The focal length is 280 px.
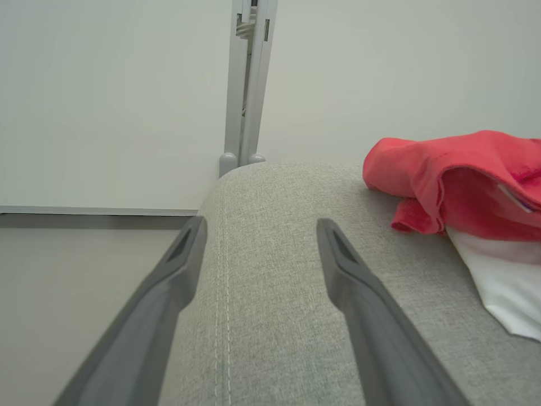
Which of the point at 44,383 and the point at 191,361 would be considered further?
the point at 44,383

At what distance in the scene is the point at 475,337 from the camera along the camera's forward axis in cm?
15.1

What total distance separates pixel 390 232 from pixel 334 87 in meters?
0.453

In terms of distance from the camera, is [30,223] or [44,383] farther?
[30,223]

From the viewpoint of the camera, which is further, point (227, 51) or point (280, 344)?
point (227, 51)

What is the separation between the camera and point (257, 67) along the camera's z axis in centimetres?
54.2

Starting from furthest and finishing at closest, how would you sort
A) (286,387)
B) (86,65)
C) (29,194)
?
(29,194) > (86,65) > (286,387)

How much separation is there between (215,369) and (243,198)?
0.160 meters

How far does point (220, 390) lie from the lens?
143mm

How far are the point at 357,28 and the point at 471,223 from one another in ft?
1.628

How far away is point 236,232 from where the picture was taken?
0.238 metres

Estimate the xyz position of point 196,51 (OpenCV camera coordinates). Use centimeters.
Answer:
(-13.8, -28.4, 50.6)

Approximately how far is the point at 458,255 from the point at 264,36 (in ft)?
1.610

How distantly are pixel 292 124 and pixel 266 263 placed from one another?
0.471 meters

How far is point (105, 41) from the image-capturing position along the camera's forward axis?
0.465m

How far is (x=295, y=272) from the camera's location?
191 mm

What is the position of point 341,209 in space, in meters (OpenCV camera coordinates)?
(0.062, 0.006, 0.250)

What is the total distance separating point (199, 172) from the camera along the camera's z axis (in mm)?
637

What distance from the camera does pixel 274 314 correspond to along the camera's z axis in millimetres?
167

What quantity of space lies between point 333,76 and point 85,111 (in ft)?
1.666

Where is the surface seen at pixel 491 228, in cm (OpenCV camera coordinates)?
(13.7, 1.6, 17.7)

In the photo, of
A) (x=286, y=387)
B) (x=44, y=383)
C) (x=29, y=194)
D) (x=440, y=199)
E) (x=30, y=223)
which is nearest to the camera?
(x=286, y=387)

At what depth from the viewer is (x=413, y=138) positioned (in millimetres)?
685
